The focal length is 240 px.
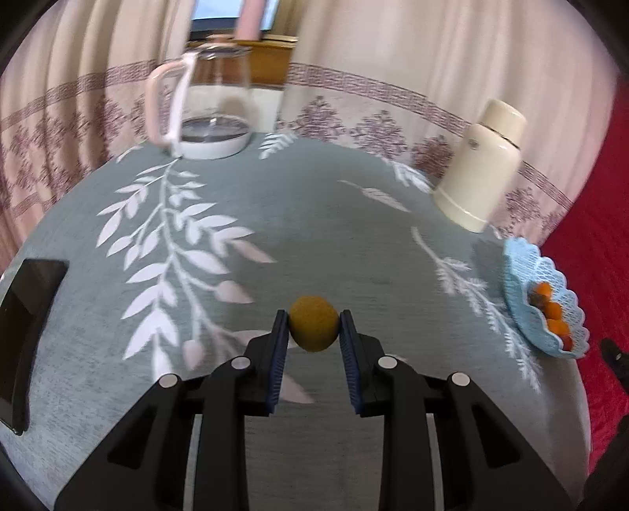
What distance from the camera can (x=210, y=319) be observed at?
0.153 meters

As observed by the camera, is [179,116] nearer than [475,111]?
Yes

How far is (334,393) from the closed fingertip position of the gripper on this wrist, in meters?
0.054

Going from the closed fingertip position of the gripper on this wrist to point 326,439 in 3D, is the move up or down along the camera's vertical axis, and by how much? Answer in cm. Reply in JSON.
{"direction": "down", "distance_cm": 7.2}

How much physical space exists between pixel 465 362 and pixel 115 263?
0.319m

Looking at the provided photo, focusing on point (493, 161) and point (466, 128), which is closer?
point (493, 161)

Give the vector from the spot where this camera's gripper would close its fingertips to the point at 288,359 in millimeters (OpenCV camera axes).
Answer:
(-15, 32, 18)

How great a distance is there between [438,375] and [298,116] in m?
0.516

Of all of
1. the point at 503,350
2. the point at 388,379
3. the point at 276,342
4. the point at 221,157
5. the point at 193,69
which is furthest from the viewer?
the point at 221,157

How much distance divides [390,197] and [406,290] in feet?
0.613

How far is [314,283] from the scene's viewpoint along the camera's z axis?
0.202 metres

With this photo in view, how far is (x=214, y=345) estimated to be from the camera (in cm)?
14.1

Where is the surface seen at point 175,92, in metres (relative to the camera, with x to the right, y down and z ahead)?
(-0.201, -0.243, 0.250)

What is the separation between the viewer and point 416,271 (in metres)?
0.243

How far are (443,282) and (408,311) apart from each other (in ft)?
0.246

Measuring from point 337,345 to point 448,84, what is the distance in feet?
2.120

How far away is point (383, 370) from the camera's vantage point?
7.2 centimetres

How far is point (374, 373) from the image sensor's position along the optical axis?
7.5 cm

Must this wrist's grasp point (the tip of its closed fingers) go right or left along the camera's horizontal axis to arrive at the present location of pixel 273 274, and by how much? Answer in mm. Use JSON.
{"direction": "left", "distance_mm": 32}

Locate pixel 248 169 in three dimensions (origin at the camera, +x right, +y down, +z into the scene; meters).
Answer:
(-0.092, -0.127, 0.323)

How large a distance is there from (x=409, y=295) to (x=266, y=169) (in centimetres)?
25.8

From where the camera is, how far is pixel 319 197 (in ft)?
0.998

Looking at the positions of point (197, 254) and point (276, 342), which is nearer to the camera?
point (276, 342)

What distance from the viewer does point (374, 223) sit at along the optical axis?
28.8 centimetres

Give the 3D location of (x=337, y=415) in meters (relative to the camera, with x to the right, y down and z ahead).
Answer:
(0.016, 0.097, 0.125)

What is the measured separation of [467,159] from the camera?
32.5 cm

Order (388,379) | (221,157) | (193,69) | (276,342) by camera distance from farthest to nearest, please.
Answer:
(221,157) → (193,69) → (276,342) → (388,379)
